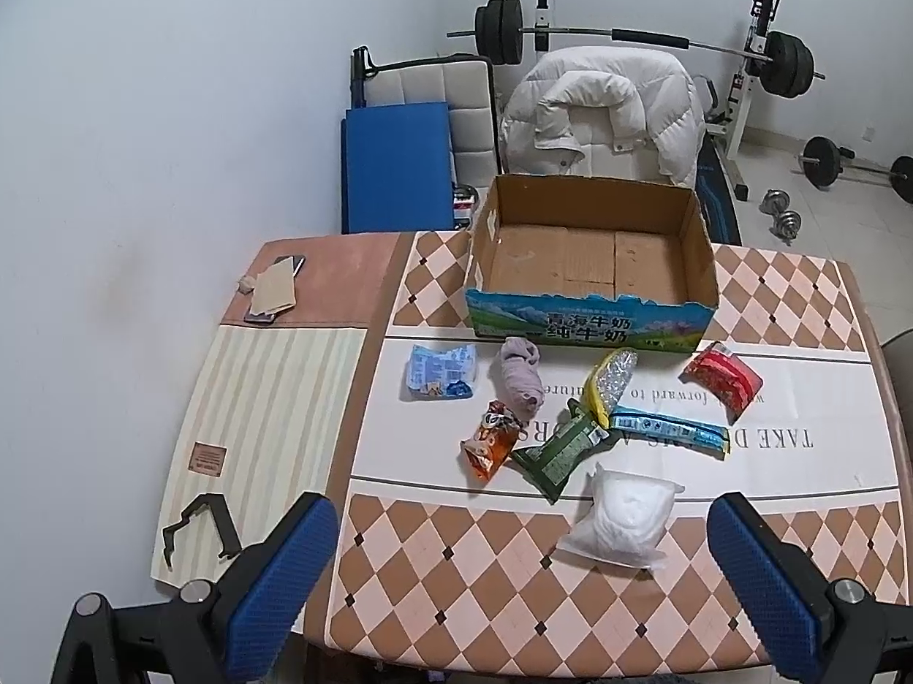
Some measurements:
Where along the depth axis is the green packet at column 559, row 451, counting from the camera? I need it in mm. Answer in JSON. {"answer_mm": 557}
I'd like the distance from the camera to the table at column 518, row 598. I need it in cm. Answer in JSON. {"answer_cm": 48.7}
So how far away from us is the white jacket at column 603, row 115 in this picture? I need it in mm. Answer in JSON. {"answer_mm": 1144}
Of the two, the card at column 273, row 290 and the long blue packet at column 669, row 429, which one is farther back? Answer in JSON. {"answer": "card"}
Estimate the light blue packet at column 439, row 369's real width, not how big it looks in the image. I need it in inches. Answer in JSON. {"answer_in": 2.7}
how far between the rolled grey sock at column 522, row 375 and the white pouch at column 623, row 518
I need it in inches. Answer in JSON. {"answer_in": 9.2}
